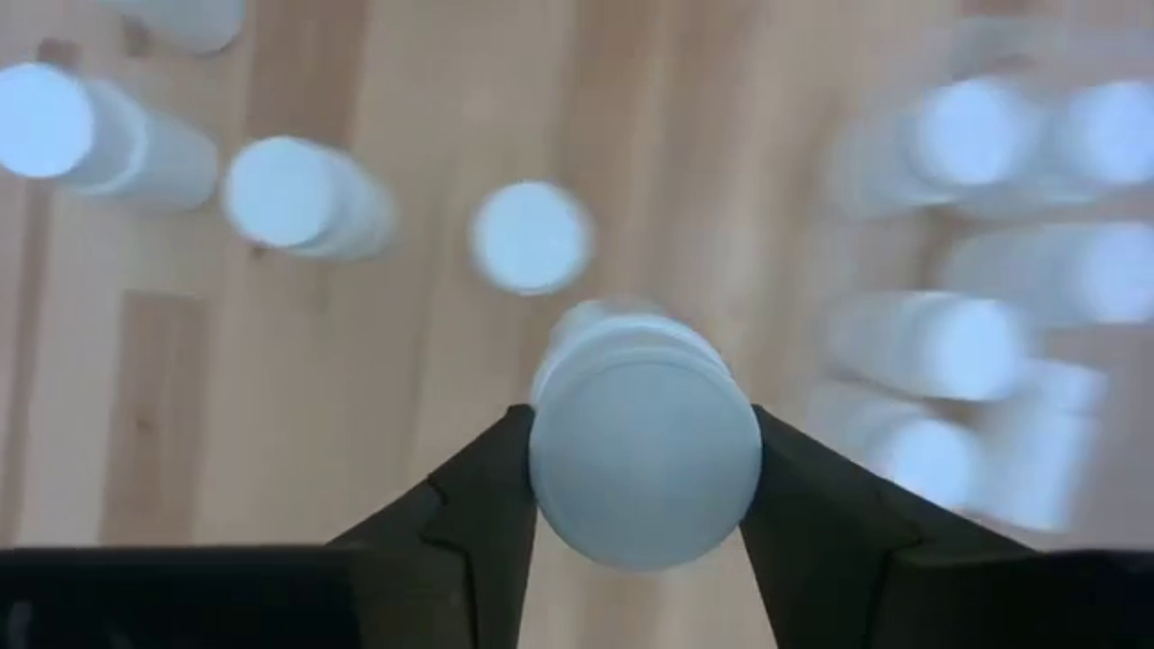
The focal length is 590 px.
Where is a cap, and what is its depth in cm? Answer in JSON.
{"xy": [531, 226], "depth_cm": 19.4}
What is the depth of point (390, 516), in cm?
6.5
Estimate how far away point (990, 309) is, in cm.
20.0
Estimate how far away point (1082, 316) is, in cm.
20.5
